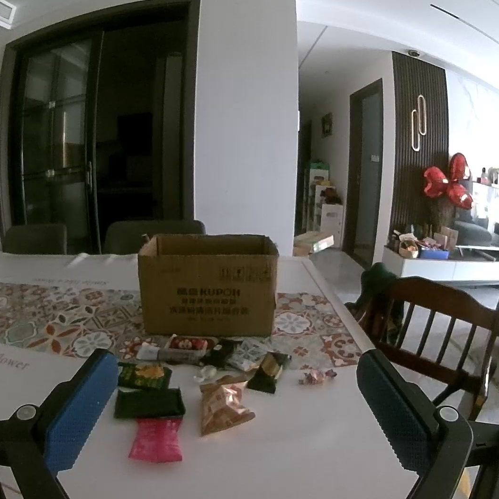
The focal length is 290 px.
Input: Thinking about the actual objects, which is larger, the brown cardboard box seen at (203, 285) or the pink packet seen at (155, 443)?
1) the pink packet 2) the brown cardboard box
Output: 2
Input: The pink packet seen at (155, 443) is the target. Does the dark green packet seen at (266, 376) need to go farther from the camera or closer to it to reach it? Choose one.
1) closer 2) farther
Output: 1
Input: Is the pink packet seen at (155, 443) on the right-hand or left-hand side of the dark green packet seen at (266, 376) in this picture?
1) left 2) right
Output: 1
